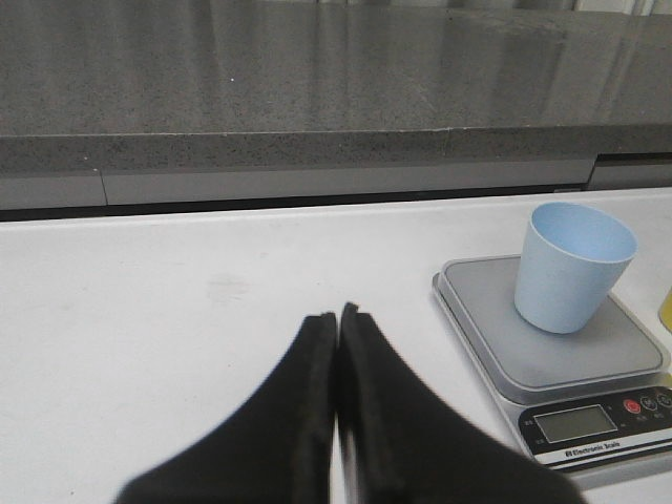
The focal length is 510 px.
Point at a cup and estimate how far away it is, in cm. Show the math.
Pixel: (572, 268)
Endpoints: (537, 325), (595, 209)
Size in the image = √((595 − 537)² + (325 − 209)²) = 130 px
Physical size ≈ 10.0 cm
Depth = focal length × physical size / size in the image = 510 × 10.0 / 130 = 39.2 cm
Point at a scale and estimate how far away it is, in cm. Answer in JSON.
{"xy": [584, 396], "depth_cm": 38.0}
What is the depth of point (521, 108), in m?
0.639
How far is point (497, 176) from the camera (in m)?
0.648
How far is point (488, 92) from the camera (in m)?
0.678
